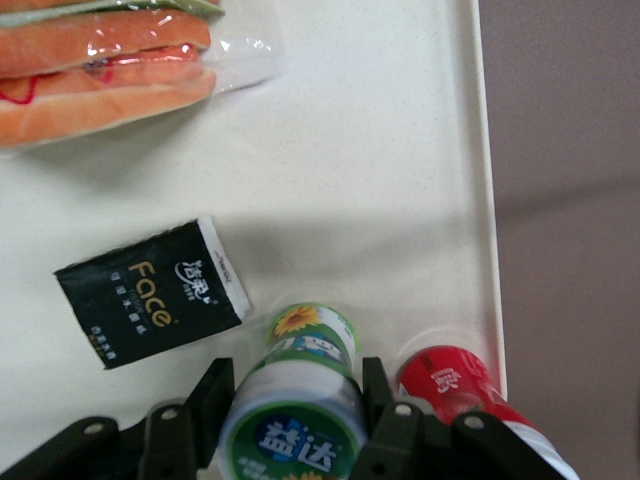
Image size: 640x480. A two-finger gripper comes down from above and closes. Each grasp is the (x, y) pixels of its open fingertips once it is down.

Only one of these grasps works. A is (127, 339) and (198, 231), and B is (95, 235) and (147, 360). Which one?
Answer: B

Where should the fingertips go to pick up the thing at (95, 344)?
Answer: [[138, 219], [184, 349]]

